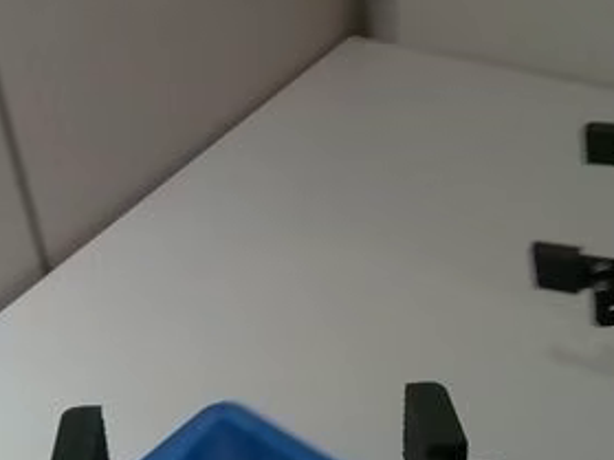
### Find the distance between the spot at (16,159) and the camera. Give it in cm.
53.8

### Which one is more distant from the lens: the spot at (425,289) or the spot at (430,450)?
spot at (425,289)

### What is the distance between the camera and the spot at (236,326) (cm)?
54.9

